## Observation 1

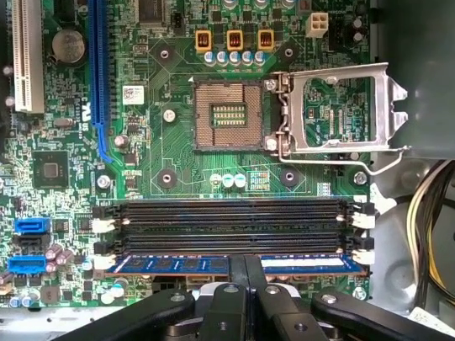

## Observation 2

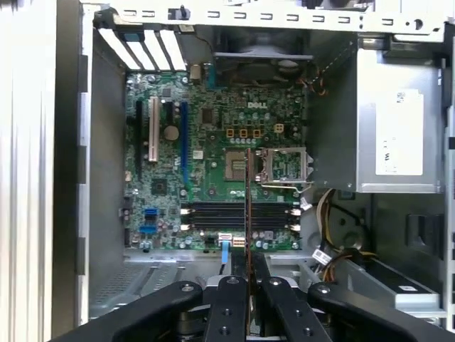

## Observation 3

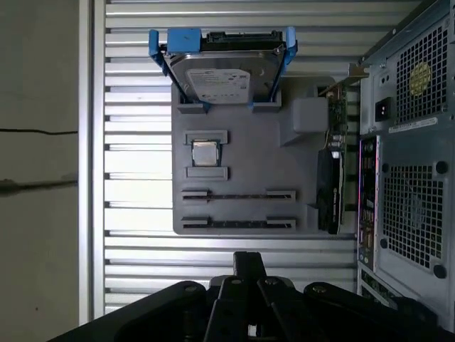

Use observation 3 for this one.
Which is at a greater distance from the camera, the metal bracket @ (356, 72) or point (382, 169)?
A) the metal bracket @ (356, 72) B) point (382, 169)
B)
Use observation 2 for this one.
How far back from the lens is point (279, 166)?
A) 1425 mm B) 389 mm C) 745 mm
B)
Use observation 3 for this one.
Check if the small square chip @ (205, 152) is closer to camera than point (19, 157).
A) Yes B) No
A)
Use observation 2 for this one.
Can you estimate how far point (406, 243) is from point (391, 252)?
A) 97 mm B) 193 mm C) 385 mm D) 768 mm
A)
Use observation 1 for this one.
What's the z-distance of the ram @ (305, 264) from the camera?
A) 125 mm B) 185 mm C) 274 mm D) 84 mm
B)
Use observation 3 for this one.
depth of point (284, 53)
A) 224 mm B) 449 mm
A)
